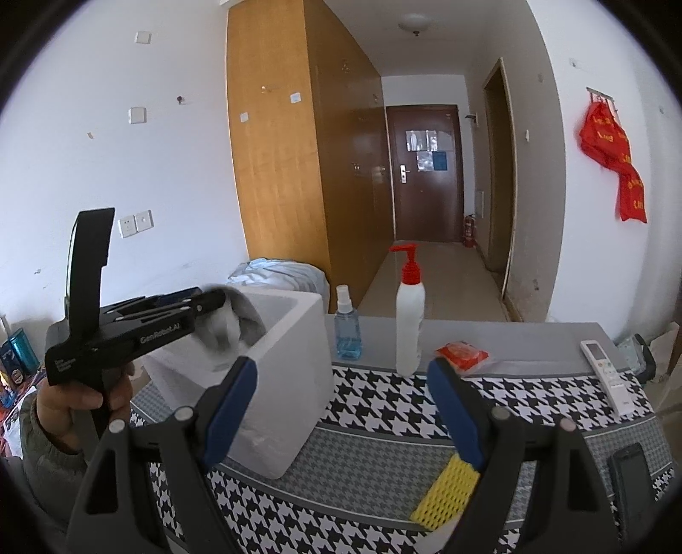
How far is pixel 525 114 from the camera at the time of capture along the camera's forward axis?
3.441ft

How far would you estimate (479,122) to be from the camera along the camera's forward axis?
2275mm

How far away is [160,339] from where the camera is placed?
0.466 ft

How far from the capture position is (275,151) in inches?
51.28

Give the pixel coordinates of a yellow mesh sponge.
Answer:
(448, 490)

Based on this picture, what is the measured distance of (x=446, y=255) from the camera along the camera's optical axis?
3076 mm

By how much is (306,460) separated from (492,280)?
8.457 ft

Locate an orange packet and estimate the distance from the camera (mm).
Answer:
[463,356], 368 mm

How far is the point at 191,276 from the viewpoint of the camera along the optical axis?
1.226m

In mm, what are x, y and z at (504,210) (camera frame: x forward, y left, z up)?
(2178, -1642, 802)

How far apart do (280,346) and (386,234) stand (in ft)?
10.254

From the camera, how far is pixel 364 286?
227.6 centimetres

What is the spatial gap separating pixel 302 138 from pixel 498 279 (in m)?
2.177

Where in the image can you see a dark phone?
(631, 473)

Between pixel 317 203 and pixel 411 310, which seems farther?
pixel 317 203

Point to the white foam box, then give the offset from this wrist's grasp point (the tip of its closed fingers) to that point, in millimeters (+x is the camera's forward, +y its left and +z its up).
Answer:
(294, 384), offset (129, 50, -62)

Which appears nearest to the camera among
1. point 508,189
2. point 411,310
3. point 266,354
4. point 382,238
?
point 266,354

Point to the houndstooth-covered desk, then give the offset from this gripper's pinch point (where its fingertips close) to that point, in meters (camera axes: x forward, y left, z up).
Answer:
(384, 409), offset (0.198, -0.057, -0.126)

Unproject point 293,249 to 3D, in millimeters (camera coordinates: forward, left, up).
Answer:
(1551, 291, 246)

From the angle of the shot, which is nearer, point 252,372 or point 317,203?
point 252,372

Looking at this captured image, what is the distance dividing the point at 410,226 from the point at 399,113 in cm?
170.3

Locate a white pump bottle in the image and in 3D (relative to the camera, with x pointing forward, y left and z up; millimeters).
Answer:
[409, 324], at (343, -92, -46)

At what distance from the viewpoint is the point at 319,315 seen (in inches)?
11.79
